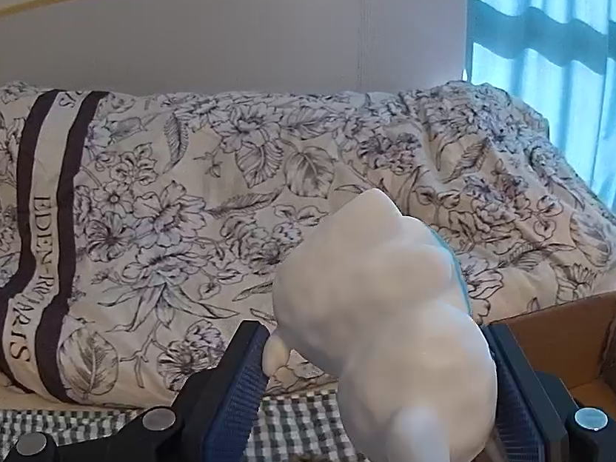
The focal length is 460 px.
Looking at the picture, what's the actual width of the white plush toy? Give it in mm. Return JSON.
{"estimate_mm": 39}
What's the depth to the cardboard box? Give it in mm. Return JSON.
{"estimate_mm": 495}
Say which is nearer to the lens: the flowered duvet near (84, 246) or the white plush toy. Return JSON.
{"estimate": "white plush toy"}
